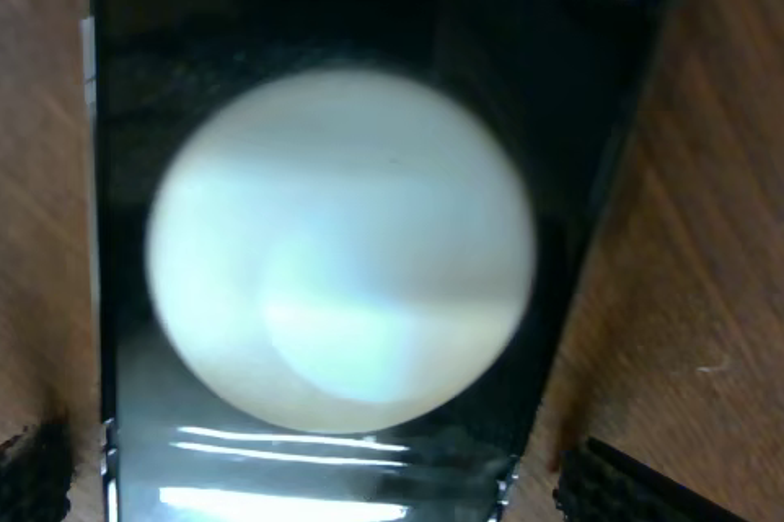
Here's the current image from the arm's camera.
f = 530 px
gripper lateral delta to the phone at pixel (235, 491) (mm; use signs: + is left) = +15
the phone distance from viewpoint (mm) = 94
